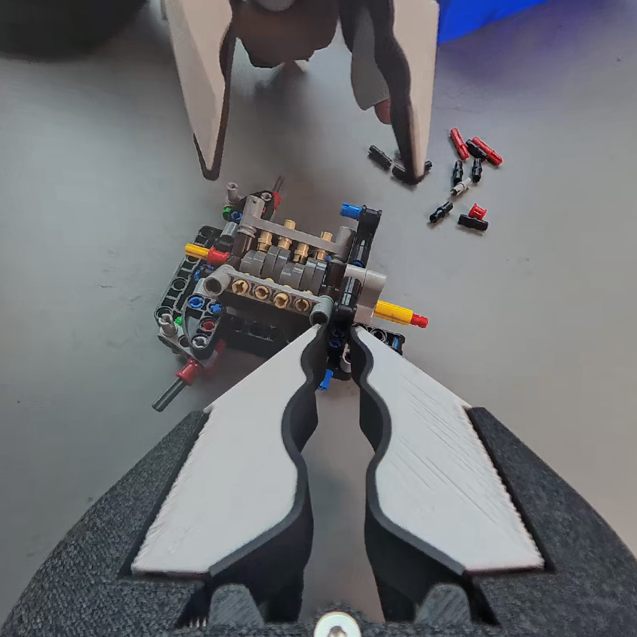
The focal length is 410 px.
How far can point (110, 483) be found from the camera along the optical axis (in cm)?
15.1

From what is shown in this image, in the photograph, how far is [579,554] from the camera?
0.059m

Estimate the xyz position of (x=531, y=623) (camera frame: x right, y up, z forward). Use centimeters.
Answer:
(2.9, -4.2, 5.0)

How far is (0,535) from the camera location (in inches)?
5.49

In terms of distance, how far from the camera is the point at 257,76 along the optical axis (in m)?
0.292

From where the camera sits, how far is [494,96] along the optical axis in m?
0.305

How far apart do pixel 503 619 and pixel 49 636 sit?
0.202ft

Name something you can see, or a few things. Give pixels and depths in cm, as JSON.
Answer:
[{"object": "yellow pin", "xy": [393, 312], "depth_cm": 16.6}]

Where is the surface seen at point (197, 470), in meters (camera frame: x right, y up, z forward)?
(-0.023, -0.030, 0.078)

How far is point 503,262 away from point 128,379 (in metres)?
0.194

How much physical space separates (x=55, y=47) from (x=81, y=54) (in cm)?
1.3

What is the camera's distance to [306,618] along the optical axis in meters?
0.130

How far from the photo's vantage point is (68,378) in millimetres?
172

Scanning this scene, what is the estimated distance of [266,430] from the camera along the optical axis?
0.088 m
